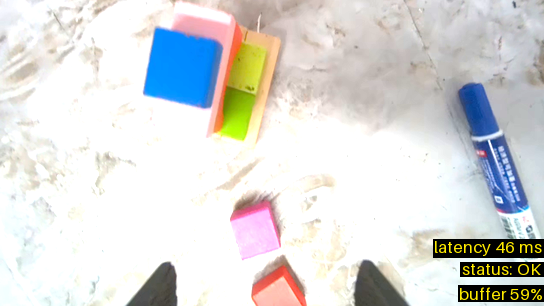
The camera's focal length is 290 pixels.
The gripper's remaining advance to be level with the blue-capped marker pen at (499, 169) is 3.8 in.
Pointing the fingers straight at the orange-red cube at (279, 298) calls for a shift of 0.4 in right and 4.7 in down.
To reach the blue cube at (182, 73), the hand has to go left.
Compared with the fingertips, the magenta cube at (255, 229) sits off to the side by 0.2 in left.
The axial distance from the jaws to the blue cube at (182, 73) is 2.4 in.
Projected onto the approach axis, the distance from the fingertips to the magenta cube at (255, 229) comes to 3.5 in.
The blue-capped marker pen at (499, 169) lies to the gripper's right.
